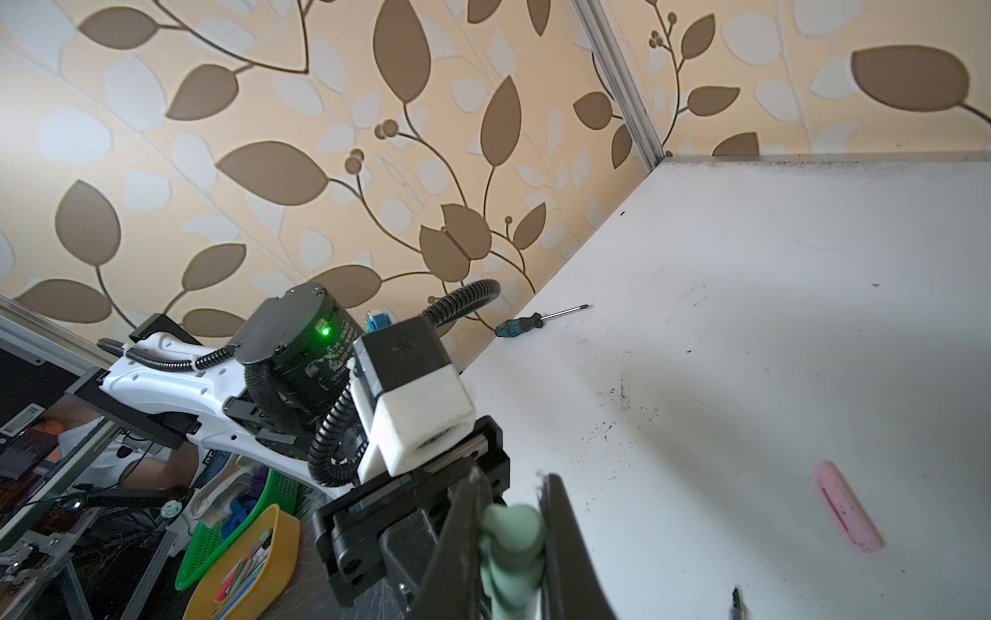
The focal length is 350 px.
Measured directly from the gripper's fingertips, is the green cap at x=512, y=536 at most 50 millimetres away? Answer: yep
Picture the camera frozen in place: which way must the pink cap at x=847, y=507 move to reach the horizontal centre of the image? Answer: left
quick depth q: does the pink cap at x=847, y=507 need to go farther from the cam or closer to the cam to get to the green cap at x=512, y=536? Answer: closer
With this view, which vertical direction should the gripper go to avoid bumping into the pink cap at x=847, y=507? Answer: up
